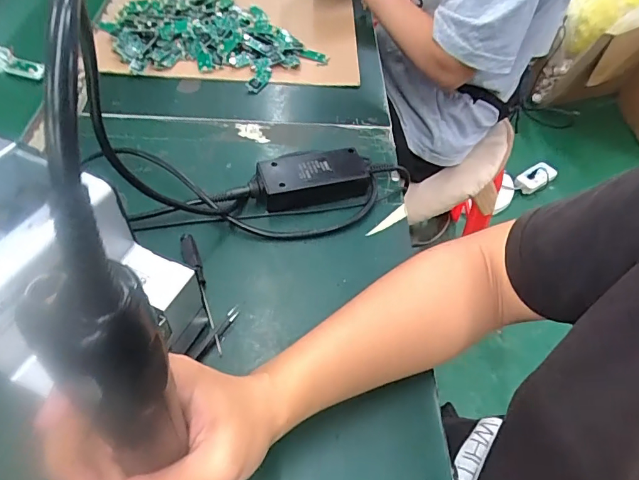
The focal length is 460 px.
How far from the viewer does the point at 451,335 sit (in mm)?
362

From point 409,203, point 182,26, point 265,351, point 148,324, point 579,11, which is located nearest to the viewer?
point 148,324

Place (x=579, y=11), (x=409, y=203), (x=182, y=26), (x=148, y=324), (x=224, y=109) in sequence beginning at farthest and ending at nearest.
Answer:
(x=579, y=11), (x=409, y=203), (x=182, y=26), (x=224, y=109), (x=148, y=324)

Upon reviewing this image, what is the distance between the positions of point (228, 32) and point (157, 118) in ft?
0.637

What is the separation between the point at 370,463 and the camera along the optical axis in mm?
340

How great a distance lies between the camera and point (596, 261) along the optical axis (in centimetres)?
28.6

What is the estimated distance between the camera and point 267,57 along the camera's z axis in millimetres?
657

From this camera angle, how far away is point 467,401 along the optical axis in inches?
22.97

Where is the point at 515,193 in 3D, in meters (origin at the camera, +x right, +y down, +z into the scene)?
(0.684, -0.164, 1.594)

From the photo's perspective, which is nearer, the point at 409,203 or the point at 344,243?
the point at 344,243

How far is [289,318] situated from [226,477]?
184 mm

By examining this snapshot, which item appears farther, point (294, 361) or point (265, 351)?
point (265, 351)

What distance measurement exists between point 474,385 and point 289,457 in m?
0.323

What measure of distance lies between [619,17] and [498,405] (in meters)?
1.874

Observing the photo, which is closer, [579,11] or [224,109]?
[224,109]

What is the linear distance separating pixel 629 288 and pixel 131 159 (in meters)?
0.473

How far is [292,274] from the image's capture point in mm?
442

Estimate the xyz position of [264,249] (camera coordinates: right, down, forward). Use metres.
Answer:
(-0.055, 0.009, 0.459)

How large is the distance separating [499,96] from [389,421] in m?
0.706

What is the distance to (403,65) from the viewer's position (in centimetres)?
82.9

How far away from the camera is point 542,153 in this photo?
2.068 m

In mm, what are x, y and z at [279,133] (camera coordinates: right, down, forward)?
(-51, -135, 578)

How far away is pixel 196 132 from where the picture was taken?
562mm
